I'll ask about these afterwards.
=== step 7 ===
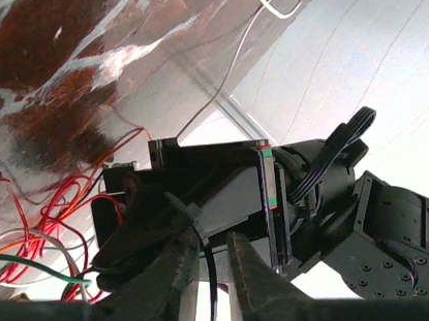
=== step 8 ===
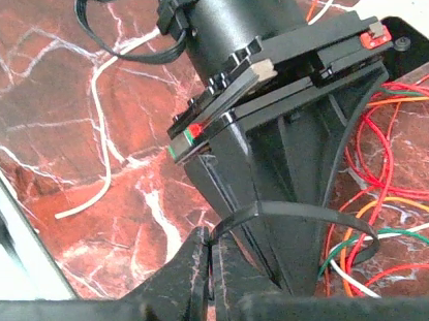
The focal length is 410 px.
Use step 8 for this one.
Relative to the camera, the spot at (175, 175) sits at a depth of 0.261 m.
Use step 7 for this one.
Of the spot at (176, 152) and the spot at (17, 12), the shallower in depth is the spot at (17, 12).
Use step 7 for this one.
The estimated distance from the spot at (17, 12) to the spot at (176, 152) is 0.154 m.
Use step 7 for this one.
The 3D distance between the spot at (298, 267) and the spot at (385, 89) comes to 0.426 m.
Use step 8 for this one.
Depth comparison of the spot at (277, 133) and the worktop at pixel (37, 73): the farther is the worktop at pixel (37, 73).
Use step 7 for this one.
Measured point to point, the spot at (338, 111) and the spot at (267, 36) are 0.263 m apart.
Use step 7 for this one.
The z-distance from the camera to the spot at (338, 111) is 0.672 m.
